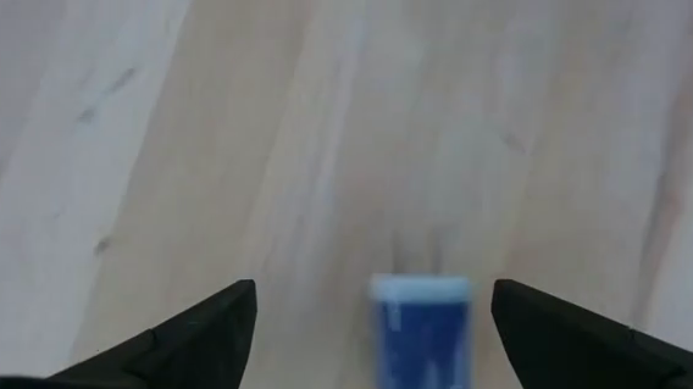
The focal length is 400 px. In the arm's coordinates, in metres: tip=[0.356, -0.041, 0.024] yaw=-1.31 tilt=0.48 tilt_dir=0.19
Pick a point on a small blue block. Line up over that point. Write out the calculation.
Small blue block: pixel (422, 338)
Where the gripper would land: (362, 288)
Gap right in the picture ~ 0.014 m
Gap up in the picture ~ -0.013 m
Picture right, in the arm's axes = (cos(yaw), sin(yaw)) = (cos(-1.31), sin(-1.31)) = (0.258, -0.966)
Picture up, in the arm's axes = (-sin(yaw), cos(yaw)) = (0.966, 0.258)
Move = gap right * picture right + gap up * picture up = 0.014 * (0.258, -0.966) + (-0.013) * (0.966, 0.258) = (-0.009, -0.017) m
Goal = tip + move = (0.356, -0.041) + (-0.009, -0.017) = (0.347, -0.058) m
Length of the move = sqrt((-0.009)**2 + (-0.017)**2) = 0.019 m
Already lined up (within 0.02 m)? 0.019 < 0.02, so yes
